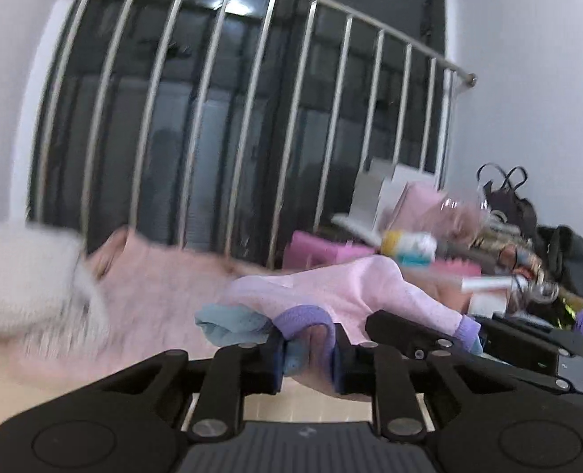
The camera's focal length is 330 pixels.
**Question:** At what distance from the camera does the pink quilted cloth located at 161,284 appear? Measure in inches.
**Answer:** That's 28.1in.

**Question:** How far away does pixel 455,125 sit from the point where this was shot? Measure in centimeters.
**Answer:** Approximately 119.7cm.

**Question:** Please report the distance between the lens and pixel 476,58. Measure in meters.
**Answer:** The camera is 1.108m from pixel 476,58.

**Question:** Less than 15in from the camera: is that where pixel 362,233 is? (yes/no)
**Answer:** No.

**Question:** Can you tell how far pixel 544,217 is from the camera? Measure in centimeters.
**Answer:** It's 87.5cm away.

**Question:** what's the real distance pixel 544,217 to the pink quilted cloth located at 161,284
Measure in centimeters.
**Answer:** Roughly 115.4cm.

